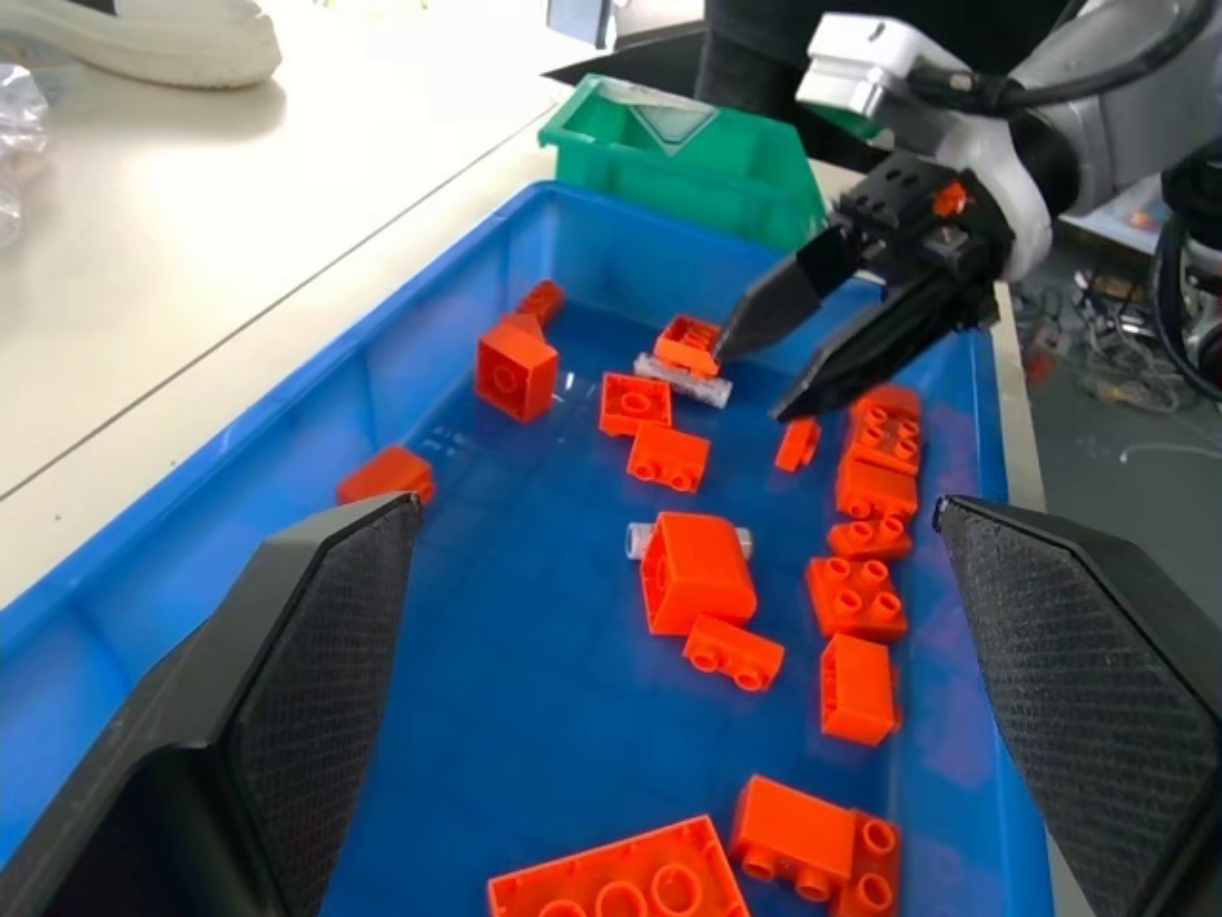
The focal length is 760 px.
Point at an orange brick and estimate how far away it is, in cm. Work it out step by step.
Pixel: (722, 648)
Edge pixels: (690, 636), (776, 673)
Size in the image = √((776 - 690)² + (673 - 636)²) = 94 px
Physical size ≈ 2.9 cm
Depth = focal length · physical size / size in the image = 760 · 2.9 / 94 = 23.4 cm
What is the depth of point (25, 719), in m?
0.163
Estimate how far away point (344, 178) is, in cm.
47.3
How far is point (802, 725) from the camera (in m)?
0.237
